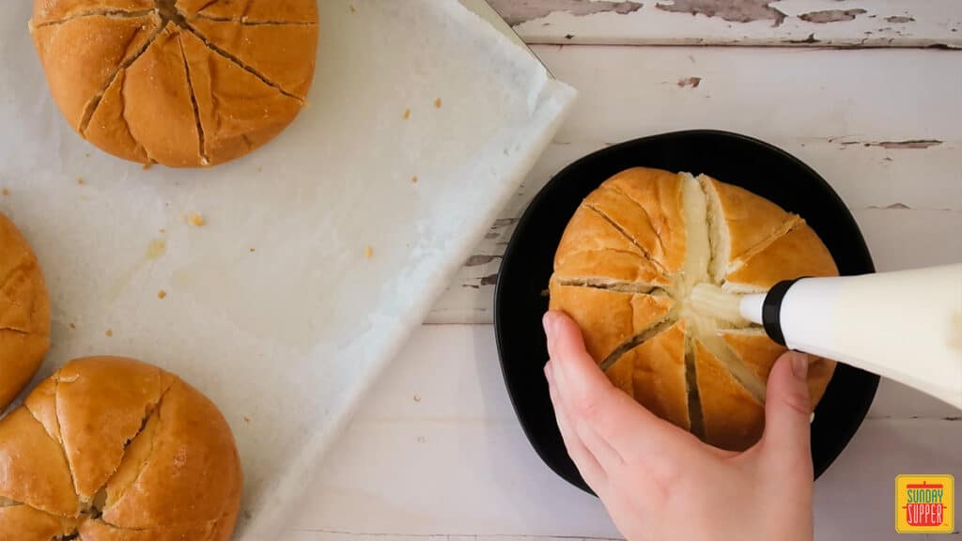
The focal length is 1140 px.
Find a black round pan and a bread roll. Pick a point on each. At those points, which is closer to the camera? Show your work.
Black round pan: pixel (690, 159), depth ≈ 54.4 cm
Bread roll: pixel (656, 283), depth ≈ 49.0 cm
Comparison: 49.0 < 54.4
Answer: bread roll
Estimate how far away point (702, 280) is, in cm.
48.8
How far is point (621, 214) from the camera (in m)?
0.503
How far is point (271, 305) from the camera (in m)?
0.564
